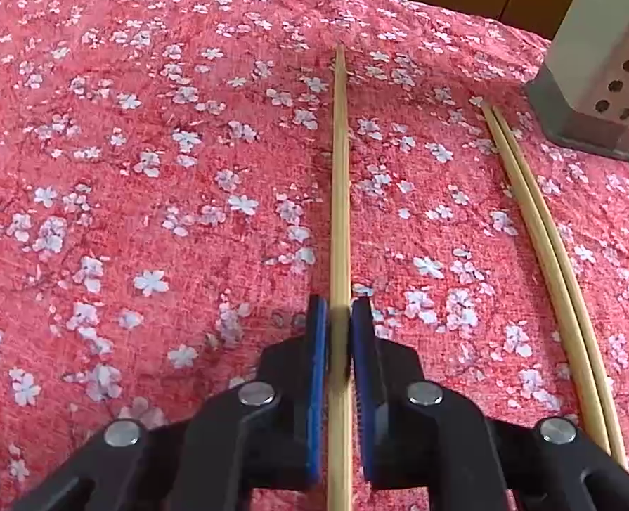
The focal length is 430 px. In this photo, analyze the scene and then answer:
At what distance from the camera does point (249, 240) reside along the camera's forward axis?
147mm

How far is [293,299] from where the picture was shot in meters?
0.137

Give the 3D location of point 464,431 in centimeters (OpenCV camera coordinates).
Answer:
(2.4, 2.9, 6.3)

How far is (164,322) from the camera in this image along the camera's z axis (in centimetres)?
12.6

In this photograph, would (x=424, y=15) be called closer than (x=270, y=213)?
No

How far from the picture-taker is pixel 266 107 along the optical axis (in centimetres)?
18.5

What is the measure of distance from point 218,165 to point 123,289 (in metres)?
0.062

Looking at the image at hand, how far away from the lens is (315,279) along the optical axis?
14.2 centimetres

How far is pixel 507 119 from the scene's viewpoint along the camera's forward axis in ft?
0.678

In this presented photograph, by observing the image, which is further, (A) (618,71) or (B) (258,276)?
(A) (618,71)

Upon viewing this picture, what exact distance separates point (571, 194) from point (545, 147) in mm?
33

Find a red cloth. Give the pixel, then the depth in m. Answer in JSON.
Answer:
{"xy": [22, 184], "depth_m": 0.144}

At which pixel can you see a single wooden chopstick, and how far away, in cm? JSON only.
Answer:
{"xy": [339, 184], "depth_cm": 16.2}

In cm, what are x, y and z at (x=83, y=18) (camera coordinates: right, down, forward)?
(-14.7, -14.2, 21.2)

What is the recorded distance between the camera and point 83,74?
0.183 meters

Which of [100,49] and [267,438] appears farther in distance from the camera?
[100,49]

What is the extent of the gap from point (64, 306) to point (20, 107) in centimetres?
11.6

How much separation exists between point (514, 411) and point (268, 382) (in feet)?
0.294

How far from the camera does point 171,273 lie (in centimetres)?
13.5
